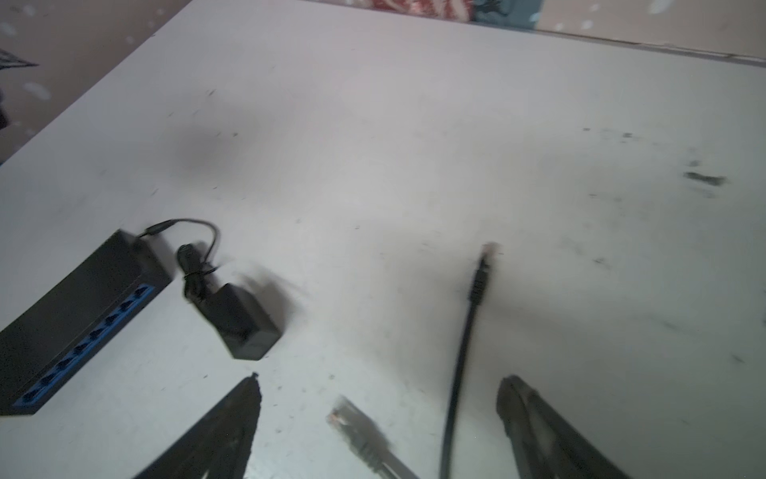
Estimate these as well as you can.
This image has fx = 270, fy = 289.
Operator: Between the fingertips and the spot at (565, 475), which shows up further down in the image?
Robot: The spot at (565, 475) is further down in the image.
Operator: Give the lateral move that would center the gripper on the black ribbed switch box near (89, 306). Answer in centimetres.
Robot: 24.6 centimetres left, approximately.
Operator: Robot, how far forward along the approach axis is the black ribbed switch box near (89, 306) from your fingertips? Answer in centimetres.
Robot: 11.9 centimetres more.
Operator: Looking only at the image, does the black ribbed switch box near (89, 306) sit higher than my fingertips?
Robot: Yes.
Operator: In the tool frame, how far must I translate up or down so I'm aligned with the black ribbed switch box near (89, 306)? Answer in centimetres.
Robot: Shift 6.6 centimetres down.
